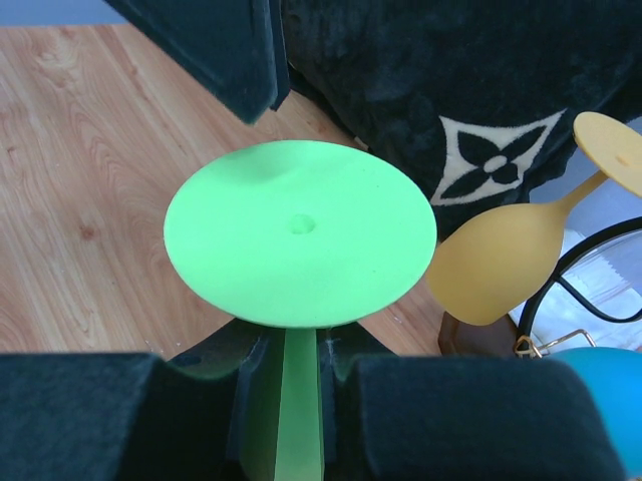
The distance between the lens and the surface at x=500, y=278 is two hundred ninety-two millimetres.
The z-distance from the camera to the surface at x=192, y=66 is ninety-nine millimetres.
The distance between the lens and the surface at x=73, y=254 is three hundred fifty-eight millimetres.
The surface at x=106, y=301 appears at a camera distance of three hundred forty-four millimetres.
